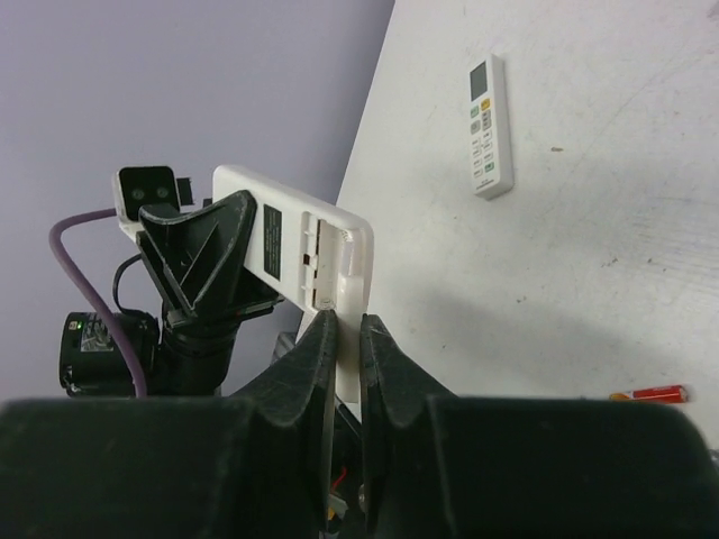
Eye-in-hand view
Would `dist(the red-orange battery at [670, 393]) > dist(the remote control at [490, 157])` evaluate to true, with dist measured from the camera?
No
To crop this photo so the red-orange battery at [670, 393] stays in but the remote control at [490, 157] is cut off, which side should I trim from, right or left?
Left
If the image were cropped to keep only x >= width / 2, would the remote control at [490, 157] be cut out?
No
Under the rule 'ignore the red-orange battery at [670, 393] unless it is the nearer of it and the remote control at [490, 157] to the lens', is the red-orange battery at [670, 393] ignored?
No
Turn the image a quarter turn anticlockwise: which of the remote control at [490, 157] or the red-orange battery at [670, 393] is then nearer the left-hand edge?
The remote control
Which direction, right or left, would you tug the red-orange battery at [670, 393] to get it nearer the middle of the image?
Left
